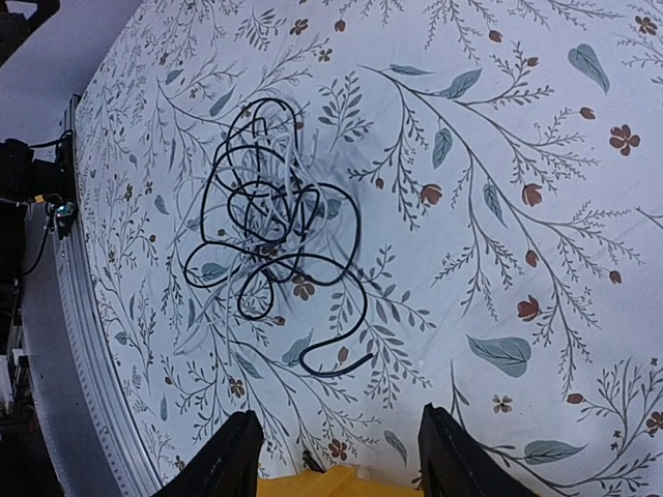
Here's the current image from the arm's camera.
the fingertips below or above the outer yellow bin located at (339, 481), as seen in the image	above
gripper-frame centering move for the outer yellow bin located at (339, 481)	right by 0.2 centimeters / down by 10.0 centimeters
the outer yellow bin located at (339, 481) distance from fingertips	10.5 centimeters
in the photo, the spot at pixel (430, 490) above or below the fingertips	below
